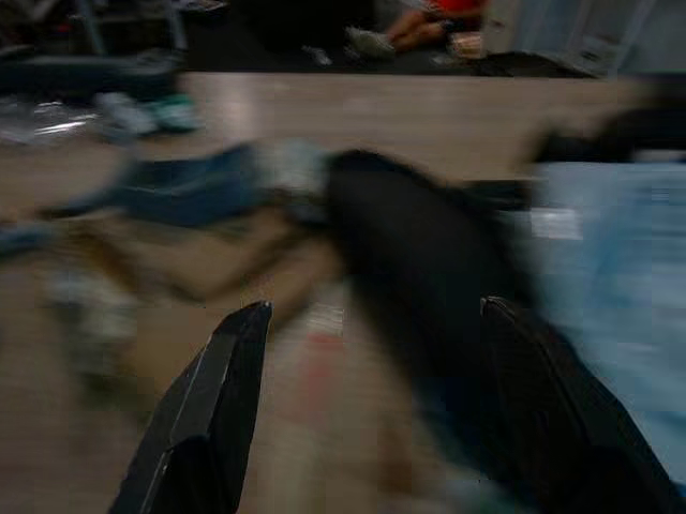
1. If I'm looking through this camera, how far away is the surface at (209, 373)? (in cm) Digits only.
7.9
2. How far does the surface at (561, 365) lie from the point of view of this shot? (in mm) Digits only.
77
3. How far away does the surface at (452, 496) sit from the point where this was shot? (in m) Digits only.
0.153
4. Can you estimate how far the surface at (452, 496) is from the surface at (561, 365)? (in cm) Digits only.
9.9
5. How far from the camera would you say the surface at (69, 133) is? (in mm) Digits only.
368
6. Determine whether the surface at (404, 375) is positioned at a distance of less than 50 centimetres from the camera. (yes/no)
Yes.
